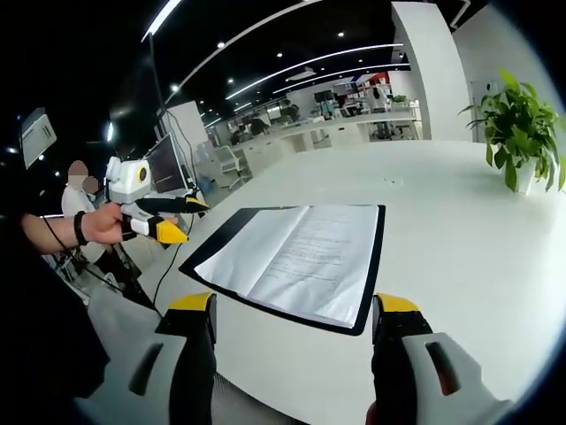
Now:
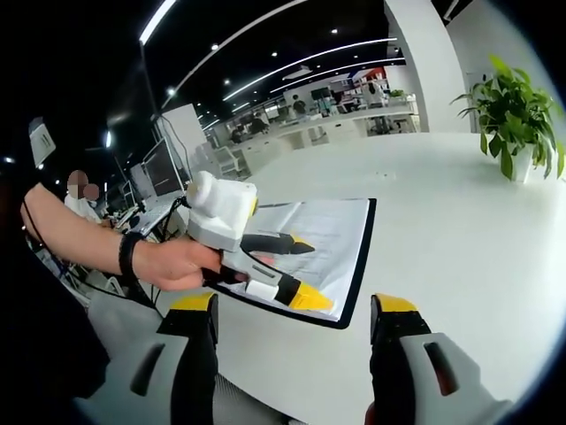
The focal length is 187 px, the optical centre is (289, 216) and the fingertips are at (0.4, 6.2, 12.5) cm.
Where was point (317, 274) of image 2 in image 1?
[330, 280]
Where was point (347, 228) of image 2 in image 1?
[357, 235]
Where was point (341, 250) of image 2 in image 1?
[354, 256]
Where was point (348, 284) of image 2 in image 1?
[362, 290]
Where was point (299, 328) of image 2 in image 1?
[304, 332]
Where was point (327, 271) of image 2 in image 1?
[340, 277]
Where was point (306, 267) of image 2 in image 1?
[318, 273]
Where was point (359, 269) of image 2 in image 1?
[371, 275]
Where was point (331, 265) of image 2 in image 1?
[344, 271]
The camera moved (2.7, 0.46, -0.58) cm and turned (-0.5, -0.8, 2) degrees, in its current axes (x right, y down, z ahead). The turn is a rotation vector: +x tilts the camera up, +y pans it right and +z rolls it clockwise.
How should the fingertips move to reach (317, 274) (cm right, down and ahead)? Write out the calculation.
Match in image 1: (330, 280)
Lens distortion: too large to triangulate
Estimated depth ≈ 28.2 cm
Right of the camera ≈ 4.3 cm
Down from the camera ≈ 9.1 cm
Offset = (right, down, depth) − fingertips = (4.3, 9.1, 28.2) − (0.4, 6.2, 12.5) = (3.9, 2.9, 15.7) cm
Between the fingers? no
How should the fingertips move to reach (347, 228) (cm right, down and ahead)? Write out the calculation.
Match in image 1: (357, 235)
Lens distortion: too large to triangulate
Estimated depth ≈ 35.4 cm
Right of the camera ≈ 11.2 cm
Down from the camera ≈ 2.4 cm
Offset = (right, down, depth) − fingertips = (11.2, 2.4, 35.4) − (0.4, 6.2, 12.5) = (10.8, -3.8, 22.9) cm
Between the fingers? no
